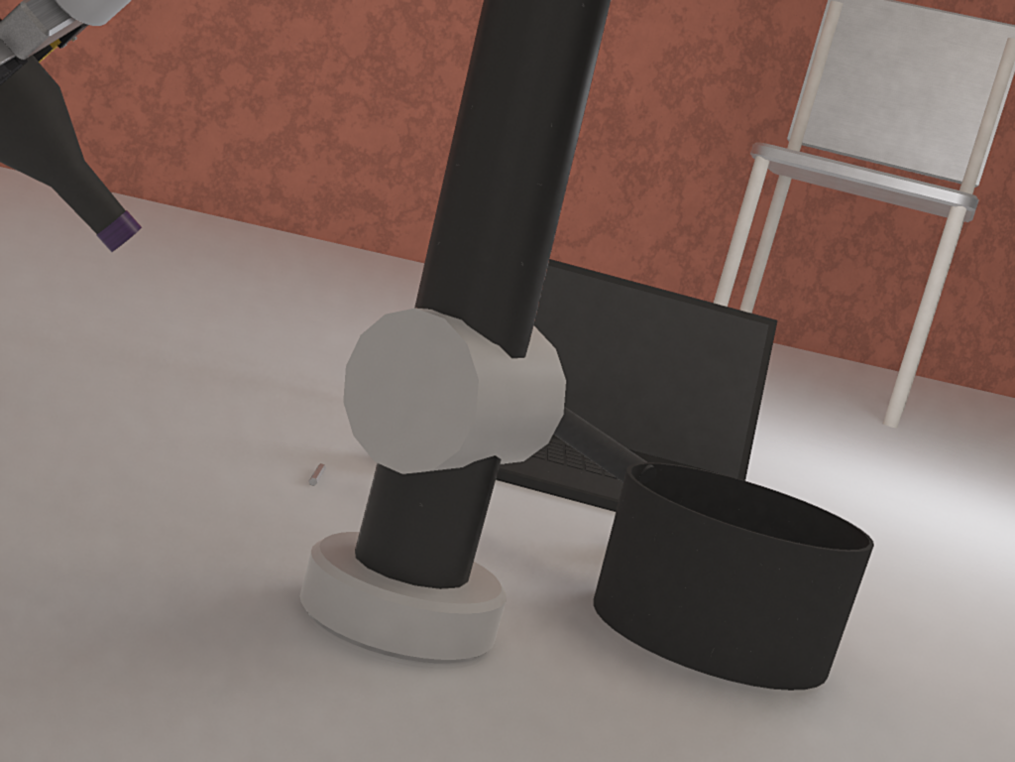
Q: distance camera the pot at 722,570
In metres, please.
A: 0.79 m
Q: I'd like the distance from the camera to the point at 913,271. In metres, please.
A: 4.06 m
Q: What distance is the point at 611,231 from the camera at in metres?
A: 3.57 m
